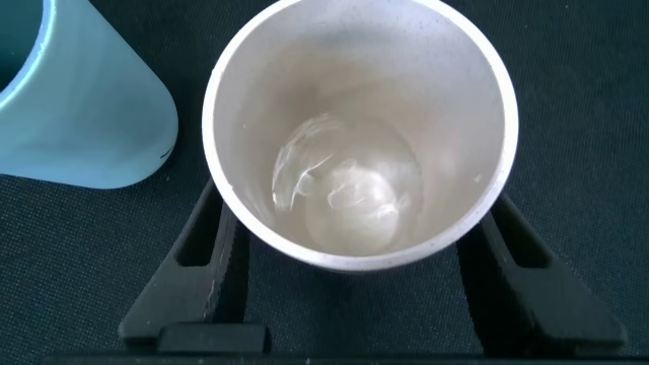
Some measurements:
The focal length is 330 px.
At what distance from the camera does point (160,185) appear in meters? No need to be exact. 0.18 m
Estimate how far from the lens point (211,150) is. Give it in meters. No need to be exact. 0.08 m
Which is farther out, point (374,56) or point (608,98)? point (608,98)
